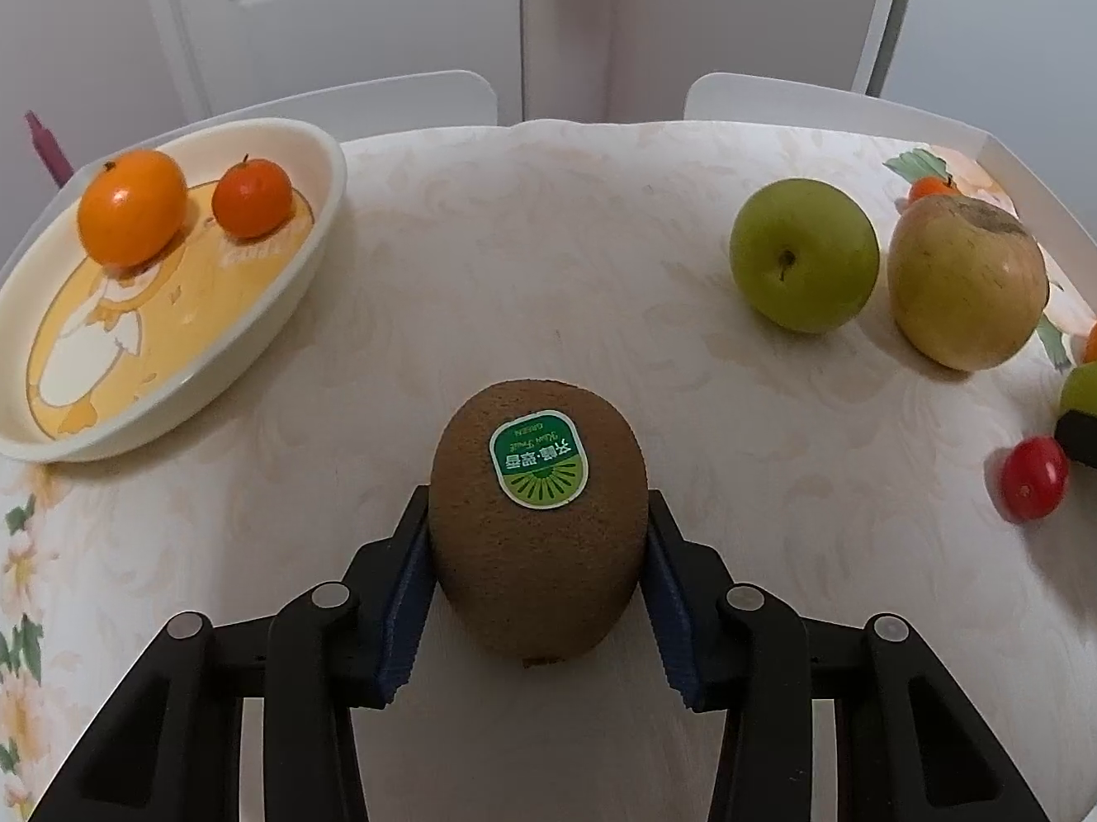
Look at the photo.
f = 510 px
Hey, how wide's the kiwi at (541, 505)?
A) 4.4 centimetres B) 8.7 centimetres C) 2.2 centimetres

A

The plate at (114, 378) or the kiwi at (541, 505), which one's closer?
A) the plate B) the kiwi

B

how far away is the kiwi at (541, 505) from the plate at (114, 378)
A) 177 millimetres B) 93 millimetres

A

